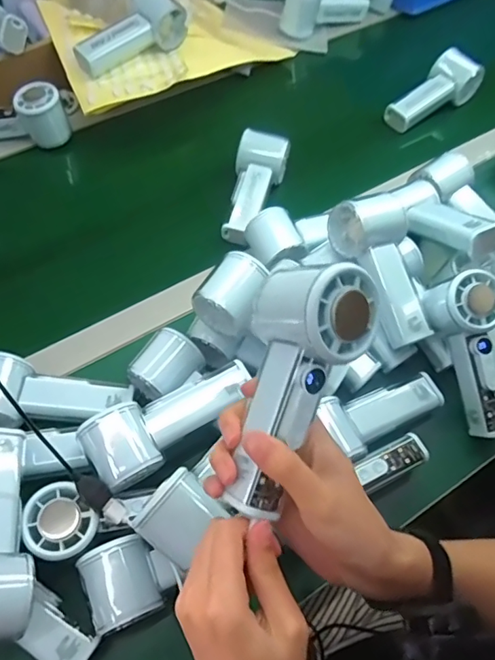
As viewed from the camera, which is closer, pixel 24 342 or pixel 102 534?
pixel 102 534

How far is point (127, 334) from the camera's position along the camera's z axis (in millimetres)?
485

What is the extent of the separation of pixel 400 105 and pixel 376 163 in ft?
1.35

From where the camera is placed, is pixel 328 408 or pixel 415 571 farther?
pixel 328 408

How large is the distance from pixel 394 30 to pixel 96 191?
626 millimetres

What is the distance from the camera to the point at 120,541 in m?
0.37

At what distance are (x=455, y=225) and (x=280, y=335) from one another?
0.31m

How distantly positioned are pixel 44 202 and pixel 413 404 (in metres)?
0.67

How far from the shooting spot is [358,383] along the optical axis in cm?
49.3

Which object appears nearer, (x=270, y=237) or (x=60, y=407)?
(x=60, y=407)

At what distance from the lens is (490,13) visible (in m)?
1.06

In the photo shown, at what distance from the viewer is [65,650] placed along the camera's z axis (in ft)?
1.14

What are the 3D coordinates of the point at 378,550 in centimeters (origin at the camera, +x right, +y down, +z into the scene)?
(7.2, 12.2, 26.9)

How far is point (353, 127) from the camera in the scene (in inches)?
43.02

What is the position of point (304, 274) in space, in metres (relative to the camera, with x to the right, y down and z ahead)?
(0.032, -0.030, 0.277)

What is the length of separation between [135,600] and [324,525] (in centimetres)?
18.1

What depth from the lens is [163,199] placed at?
91.2cm

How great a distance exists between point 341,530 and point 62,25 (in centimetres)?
74.6

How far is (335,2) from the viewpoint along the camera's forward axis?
2.765ft

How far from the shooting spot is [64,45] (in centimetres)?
68.4

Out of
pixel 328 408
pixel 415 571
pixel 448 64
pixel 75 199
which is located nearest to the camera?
pixel 415 571

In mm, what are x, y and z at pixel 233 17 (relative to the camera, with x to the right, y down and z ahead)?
(-24, -539, 882)

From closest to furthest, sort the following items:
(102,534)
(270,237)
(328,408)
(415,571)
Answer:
(415,571), (102,534), (328,408), (270,237)
